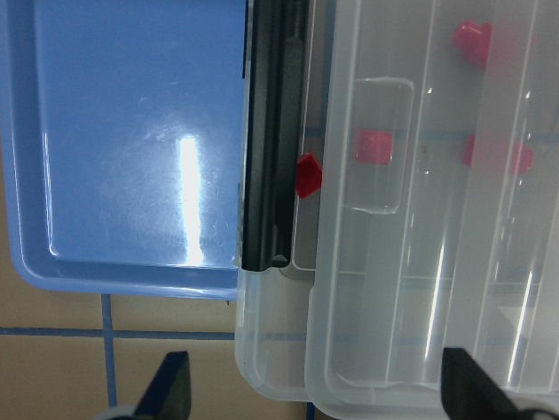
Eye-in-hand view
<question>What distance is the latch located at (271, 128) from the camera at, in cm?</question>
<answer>24.8cm</answer>
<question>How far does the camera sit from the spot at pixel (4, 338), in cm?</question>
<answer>47.2cm</answer>
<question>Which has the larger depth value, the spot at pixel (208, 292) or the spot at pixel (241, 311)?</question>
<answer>the spot at pixel (208, 292)</answer>
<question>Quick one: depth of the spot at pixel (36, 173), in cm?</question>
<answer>42.0cm</answer>
